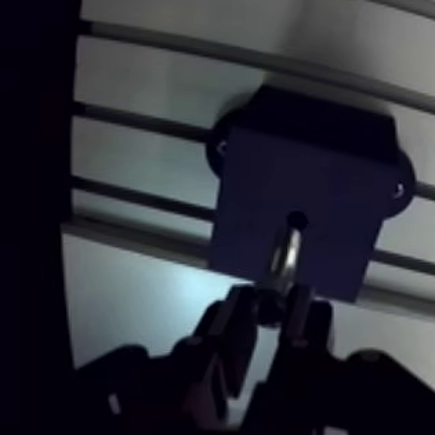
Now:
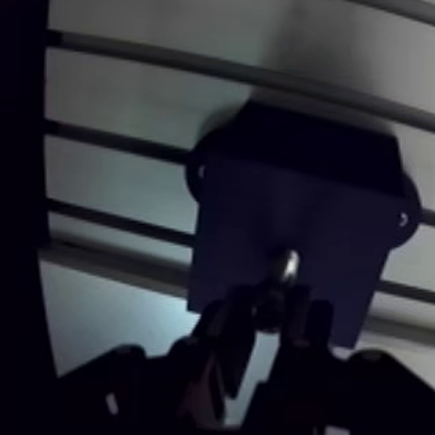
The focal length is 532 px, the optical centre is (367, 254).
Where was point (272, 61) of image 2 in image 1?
[285, 49]
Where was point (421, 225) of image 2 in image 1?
[415, 197]
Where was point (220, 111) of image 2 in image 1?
[237, 94]
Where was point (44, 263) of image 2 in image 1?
[66, 235]
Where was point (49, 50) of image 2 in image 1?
[80, 38]
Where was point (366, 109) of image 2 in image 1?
[366, 92]
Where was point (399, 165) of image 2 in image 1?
[396, 142]
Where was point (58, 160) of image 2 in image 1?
[85, 140]
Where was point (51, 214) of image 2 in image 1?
[75, 191]
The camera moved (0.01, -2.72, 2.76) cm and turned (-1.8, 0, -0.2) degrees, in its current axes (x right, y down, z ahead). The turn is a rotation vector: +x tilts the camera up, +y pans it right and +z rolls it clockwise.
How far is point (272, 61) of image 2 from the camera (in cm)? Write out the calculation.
In image 1: (285, 49)
Lens distortion: too large to triangulate
Depth by eye: about 22.9 cm
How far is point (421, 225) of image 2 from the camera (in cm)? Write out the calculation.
In image 1: (415, 197)
Lens distortion: small
With the camera's turn undone = (415, 197) rotated by (1.8, 0, 0.2) degrees = (415, 180)
Shift in y = 180 - 225 = -45 px
Pixels from centre = 180 - 254 = -74 px
Depth = (focal length * move down - pixels from centre * move ahead) / shift = (532 * (-2.72) - (-74) * 2.76) / (-45) = (-1447.04 - (-204.24)) / (-45) = -1242.8 / (-45) = 27.6 cm
